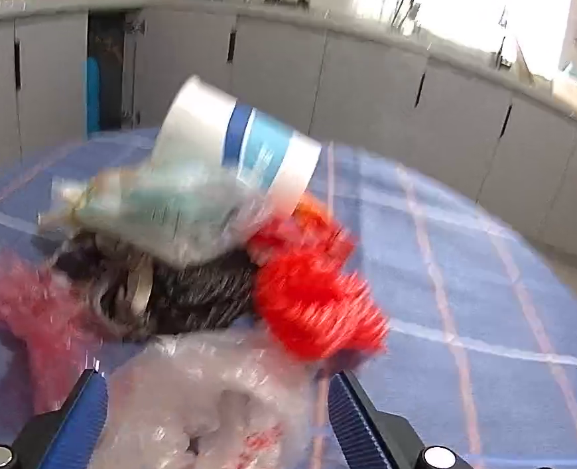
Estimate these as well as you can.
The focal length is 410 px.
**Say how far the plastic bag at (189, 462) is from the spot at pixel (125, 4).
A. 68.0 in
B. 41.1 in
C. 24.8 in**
A. 68.0 in

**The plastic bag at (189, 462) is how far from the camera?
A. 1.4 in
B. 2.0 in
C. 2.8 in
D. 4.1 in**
D. 4.1 in

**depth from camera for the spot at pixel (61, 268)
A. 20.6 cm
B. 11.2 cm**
A. 20.6 cm

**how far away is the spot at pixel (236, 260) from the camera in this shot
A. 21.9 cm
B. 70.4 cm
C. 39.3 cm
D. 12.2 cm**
A. 21.9 cm

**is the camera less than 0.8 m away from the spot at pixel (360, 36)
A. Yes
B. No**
B. No

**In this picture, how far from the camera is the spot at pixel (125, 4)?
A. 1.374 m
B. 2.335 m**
A. 1.374 m

